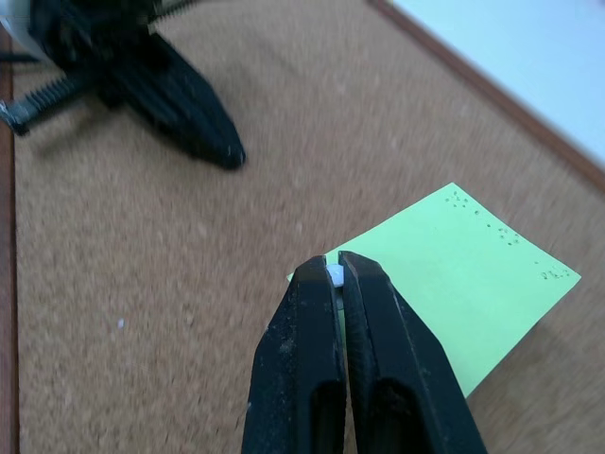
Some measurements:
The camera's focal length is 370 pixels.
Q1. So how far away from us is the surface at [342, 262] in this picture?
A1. 9.8 centimetres

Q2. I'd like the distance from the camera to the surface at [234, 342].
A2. 13.0 centimetres

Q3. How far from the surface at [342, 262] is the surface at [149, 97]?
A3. 12.4 centimetres

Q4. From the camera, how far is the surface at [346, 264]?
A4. 9.2 centimetres

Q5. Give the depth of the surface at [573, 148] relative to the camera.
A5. 20.7 centimetres

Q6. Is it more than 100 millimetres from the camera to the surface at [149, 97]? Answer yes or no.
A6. yes

